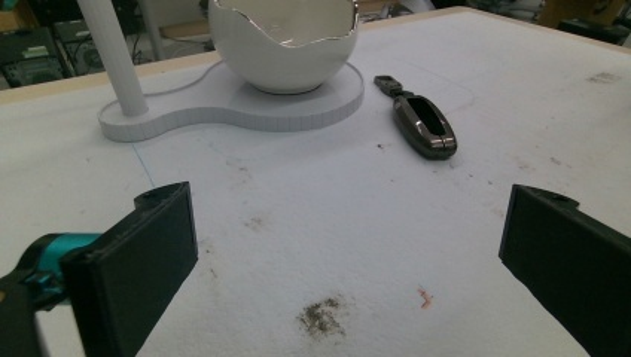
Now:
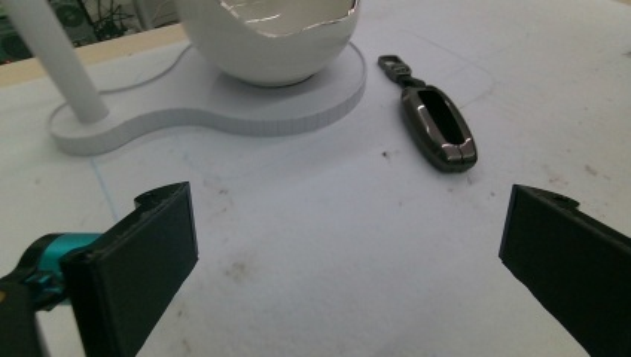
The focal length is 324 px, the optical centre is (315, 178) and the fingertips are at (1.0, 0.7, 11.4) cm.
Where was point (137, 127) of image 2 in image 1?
[171, 121]
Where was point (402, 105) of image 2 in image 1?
[394, 111]
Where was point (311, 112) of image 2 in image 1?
[318, 111]
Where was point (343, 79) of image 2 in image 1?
[344, 89]
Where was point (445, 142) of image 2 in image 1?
[430, 133]
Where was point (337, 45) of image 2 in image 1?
[338, 60]
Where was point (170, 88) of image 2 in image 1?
[199, 93]
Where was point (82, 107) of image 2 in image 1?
[128, 103]
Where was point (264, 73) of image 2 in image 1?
[279, 80]
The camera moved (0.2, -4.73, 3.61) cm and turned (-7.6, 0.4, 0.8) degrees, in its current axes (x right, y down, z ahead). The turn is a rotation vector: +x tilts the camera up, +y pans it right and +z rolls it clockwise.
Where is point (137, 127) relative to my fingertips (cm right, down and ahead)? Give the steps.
In image 1: (171, 121)
Lens distortion: small
Without the rotation = (171, 121) rotated by (7.6, -0.4, -0.8) degrees = (162, 77)
Shift in y = 77 − 127 = -50 px
Pixels from centre = 77 − 178 = -101 px
Depth = (focal length × move down − pixels from centre × move ahead) ÷ shift = (324 × (-4.73) − (-101) × 3.61) ÷ (-50) = (-1532.52 − (-364.61)) ÷ (-50) = -1167.91 ÷ (-50) = 23.4 cm
Right of the camera ≈ -13.0 cm
Down from the camera ≈ -3.7 cm
Offset = (right, down, depth) − fingertips = (-13.0, -3.7, 23.4) − (1.0, 0.7, 11.4) = (-14.0, -4.4, 12.0) cm
If I closed now, would that point be between the fingertips? no
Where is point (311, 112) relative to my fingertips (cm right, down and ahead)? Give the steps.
In image 1: (318, 111)
Lens distortion: small
Without the rotation = (318, 111) rotated by (7.6, -0.4, -0.8) degrees = (315, 65)
Shift in y = 65 − 112 = -47 px
Pixels from centre = 65 − 178 = -113 px
Depth = (focal length × move down − pixels from centre × move ahead) ÷ shift = (324 × (-4.73) − (-113) × 3.61) ÷ (-47) = (-1532.52 − (-407.93)) ÷ (-47) = -1124.59 ÷ (-47) = 23.9 cm
Right of the camera = (x − centre x) × depth ÷ focal length = (311 − 315) × 23.9 ÷ 324 = -0.3 cm
Down from the camera = (y − centre y) × depth ÷ focal length = (112 − 178) × 23.9 ÷ 324 = -4.9 cm
Offset = (right, down, depth) − fingertips = (-0.3, -4.9, 23.9) − (1.0, 0.7, 11.4) = (-1.3, -5.6, 12.5) cm
If I closed now, would that point be between the fingertips? no
